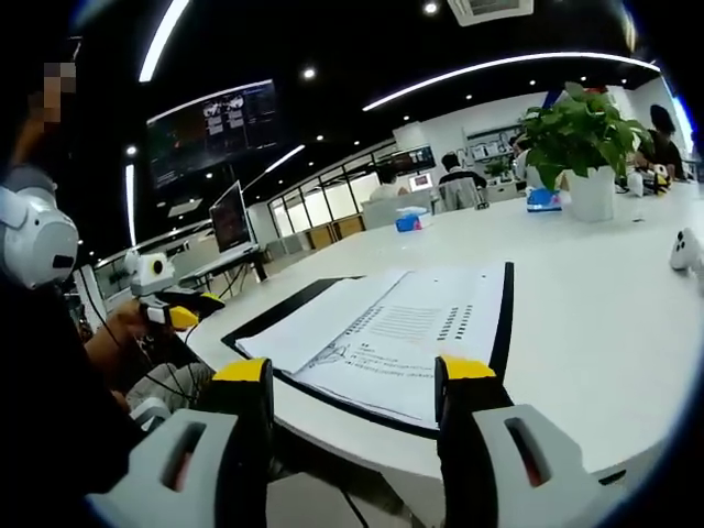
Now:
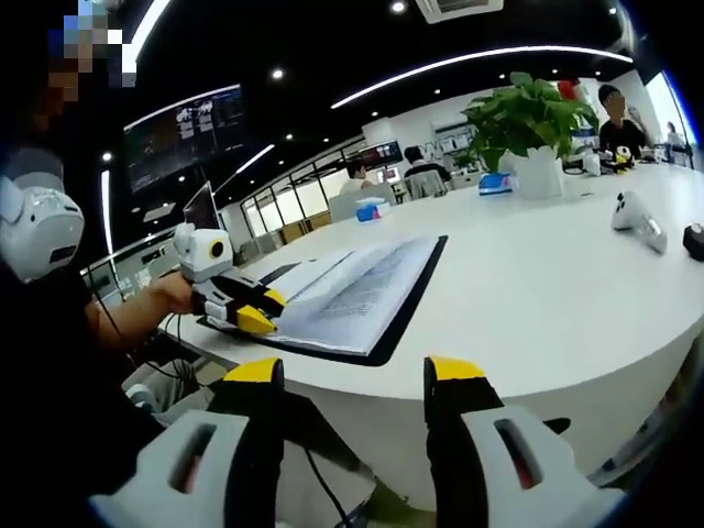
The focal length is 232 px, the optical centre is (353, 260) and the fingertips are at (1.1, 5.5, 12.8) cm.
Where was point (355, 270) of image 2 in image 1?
[412, 294]
